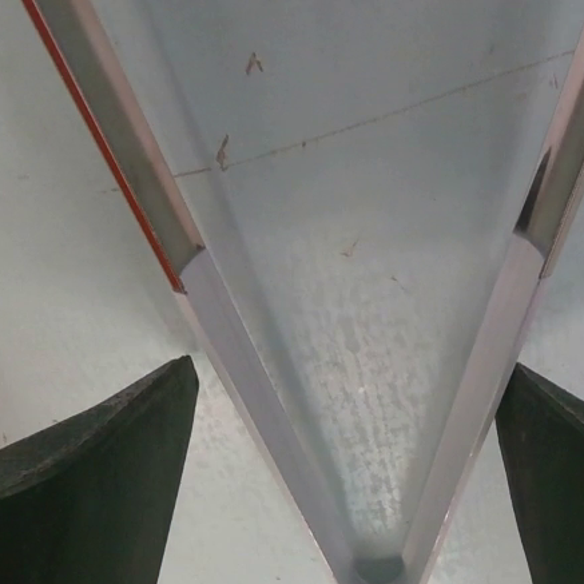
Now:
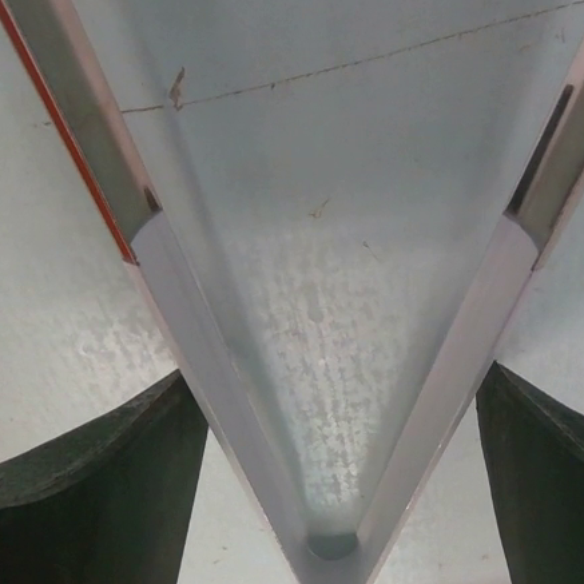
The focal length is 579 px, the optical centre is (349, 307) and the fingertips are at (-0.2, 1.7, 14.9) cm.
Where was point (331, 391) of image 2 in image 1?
[371, 417]
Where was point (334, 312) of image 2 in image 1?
[370, 342]
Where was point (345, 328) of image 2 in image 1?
[380, 356]
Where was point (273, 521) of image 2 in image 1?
[323, 548]
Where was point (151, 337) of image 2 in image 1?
[205, 374]
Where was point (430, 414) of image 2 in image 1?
[460, 429]
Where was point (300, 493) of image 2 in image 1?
[346, 520]
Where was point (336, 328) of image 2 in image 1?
[372, 357]
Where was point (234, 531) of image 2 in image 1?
[286, 560]
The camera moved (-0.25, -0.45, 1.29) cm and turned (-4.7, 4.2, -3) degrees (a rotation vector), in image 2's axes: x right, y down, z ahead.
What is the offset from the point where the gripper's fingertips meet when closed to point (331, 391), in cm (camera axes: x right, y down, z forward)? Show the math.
In image 1: (371, 417)
Lens distortion: small
Without the rotation = (371, 417) rotated by (4.7, -4.2, 3) degrees = (324, 368)
Parallax in y = 368 − 391 = -23 px
Pixels from centre = 368 − 307 = 61 px
Depth = (focal length × move down − pixels from centre × move ahead) ÷ parallax = (579 × (-0.45) − 61 × 1.29) ÷ (-23) = (-260.55 − 78.69) ÷ (-23) = -339.24 ÷ (-23) = 14.7 cm
Right of the camera = (x − centre x) × depth ÷ focal length = (331 − 349) × 14.7 ÷ 579 = -0.5 cm
Down from the camera = (y − centre y) × depth ÷ focal length = (391 − 307) × 14.7 ÷ 579 = 2.1 cm
From the fingertips = (right, down, depth) − fingertips = (-0.5, 2.1, 14.7) − (-0.2, 1.7, 14.9) = (-0.3, 0.4, -0.2) cm
Would the fingertips close on that exact spot? yes
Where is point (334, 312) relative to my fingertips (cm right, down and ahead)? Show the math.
In image 1: (370, 342)
Lens distortion: small
Without the rotation = (370, 342) rotated by (4.7, -4.2, 3) degrees = (327, 294)
Parallax in y = 294 − 312 = -18 px
Pixels from centre = 294 − 307 = -13 px
Depth = (focal length × move down − pixels from centre × move ahead) ÷ parallax = (579 × (-0.45) − (-13) × 1.29) ÷ (-18) = (-260.55 − (-16.77)) ÷ (-18) = -243.78 ÷ (-18) = 13.5 cm
Right of the camera = (x − centre x) × depth ÷ focal length = (334 − 349) × 13.5 ÷ 579 = -0.3 cm
Down from the camera = (y − centre y) × depth ÷ focal length = (312 − 307) × 13.5 ÷ 579 = 0.1 cm
From the fingertips = (right, down, depth) − fingertips = (-0.3, 0.1, 13.5) − (-0.2, 1.7, 14.9) = (-0.1, -1.6, -1.4) cm
Would the fingertips close on that exact spot? no
